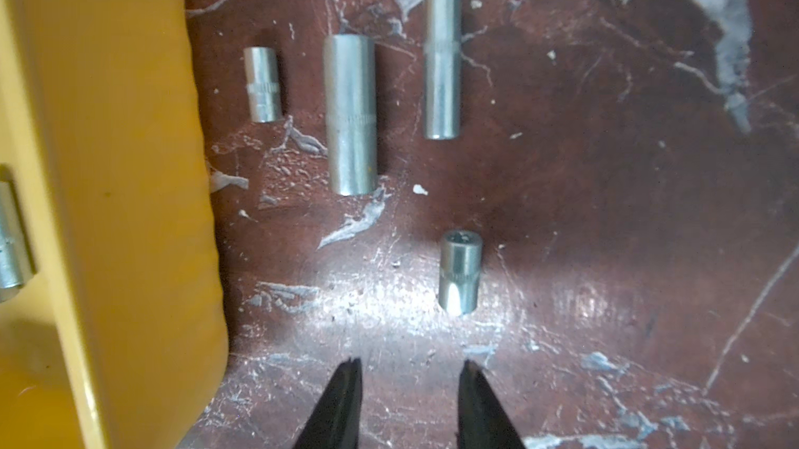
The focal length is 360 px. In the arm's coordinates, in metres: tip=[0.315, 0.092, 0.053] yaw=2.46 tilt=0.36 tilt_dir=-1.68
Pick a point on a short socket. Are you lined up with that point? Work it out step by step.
Short socket: at (461, 243)
Going straight down, the gripper lands at: (430, 298)
Error right in the picture ≈ 0.011 m
Error up in the picture ≈ 0.026 m
Picture right, in the arm's axes = (cos(yaw), sin(yaw)) = (cos(2.46), sin(2.46)) = (-0.777, 0.630)
Picture up, in the arm's axes = (-sin(yaw), cos(yaw)) = (-0.630, -0.777)
Move = error right × picture right + error up × picture up = 0.011 × (-0.777, 0.630) + 0.026 × (-0.630, -0.777) = (-0.025, -0.013) m
New position = tip + move = (0.315, 0.092) + (-0.025, -0.013) = (0.290, 0.079) m
Length of the move = √((-0.025)² + (-0.013)²) = 0.028 m
Lined up (within 0.02 m)? 0.028 ≥ 0.02, so no
